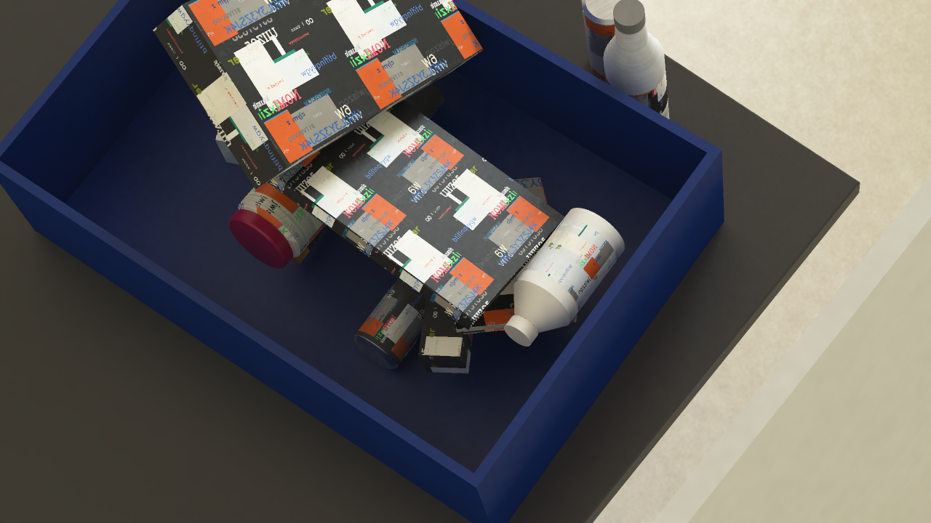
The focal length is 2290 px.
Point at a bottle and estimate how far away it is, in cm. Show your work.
Location: (563, 274)
Edge pixels: (514, 340), (604, 219)
Size in pixels = sqrt((604 - 514)^2 + (340 - 219)^2) = 151 px
Actual size ≈ 14.5 cm
Distance = focal length * actual size / size in pixels = 2290 * 14.5 / 151 = 219.9 cm
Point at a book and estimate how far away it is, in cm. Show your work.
Location: (424, 209)
Edge pixels: (336, 140), (517, 274)
Size in pixels = sqrt((517 - 336)^2 + (274 - 140)^2) = 225 px
Actual size ≈ 21.5 cm
Distance = focal length * actual size / size in pixels = 2290 * 21.5 / 225 = 218.8 cm
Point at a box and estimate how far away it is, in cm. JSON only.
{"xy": [308, 67], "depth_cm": 212.5}
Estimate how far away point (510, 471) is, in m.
2.136
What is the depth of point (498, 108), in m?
2.398
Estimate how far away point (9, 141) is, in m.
2.260
